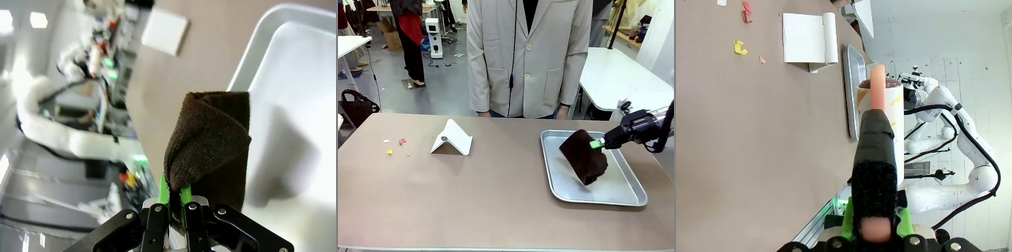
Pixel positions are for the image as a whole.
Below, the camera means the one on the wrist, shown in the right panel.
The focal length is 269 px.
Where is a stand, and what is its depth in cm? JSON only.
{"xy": [807, 38], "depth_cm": 51.8}
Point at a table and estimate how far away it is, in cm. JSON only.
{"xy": [715, 164], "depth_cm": 29.8}
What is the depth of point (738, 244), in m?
0.318
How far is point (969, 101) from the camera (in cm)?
389.7
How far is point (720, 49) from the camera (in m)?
0.315
